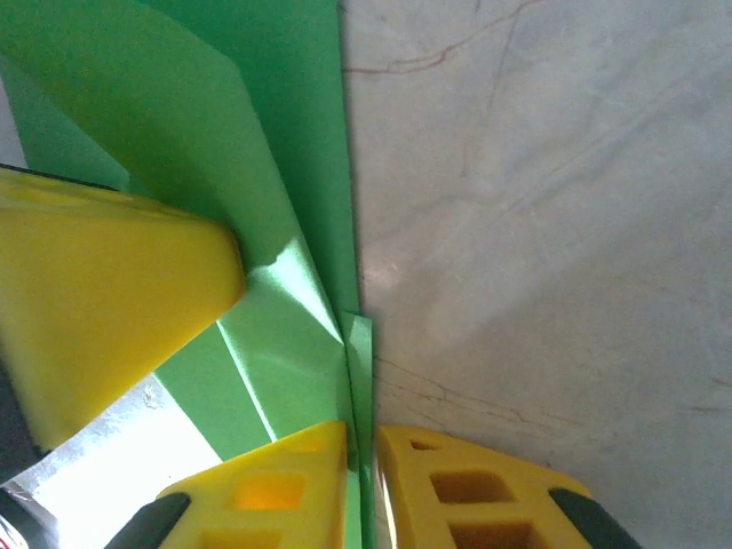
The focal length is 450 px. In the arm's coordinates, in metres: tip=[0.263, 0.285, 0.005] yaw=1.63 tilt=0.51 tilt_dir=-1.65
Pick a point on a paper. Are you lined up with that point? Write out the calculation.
Paper: pixel (264, 172)
Going straight down, the gripper lands at: (368, 445)
Offset right in the image ≈ -0.017 m
Offset up in the image ≈ 0.055 m
Image right, in the arm's axes = (cos(yaw), sin(yaw)) = (cos(1.63), sin(1.63)) = (-0.059, 0.998)
Image up, in the arm's axes = (-sin(yaw), cos(yaw)) = (-0.998, -0.059)
Move = offset right × image right + offset up × image up = -0.017 × (-0.059, 0.998) + 0.055 × (-0.998, -0.059) = (-0.054, -0.020) m
Goal = tip + move = (0.263, 0.285) + (-0.054, -0.020) = (0.209, 0.265) m
Length of the move = √((-0.054)² + (-0.020)²) = 0.058 m
Lined up (within 0.02 m)? 0.058 ≥ 0.02, so no
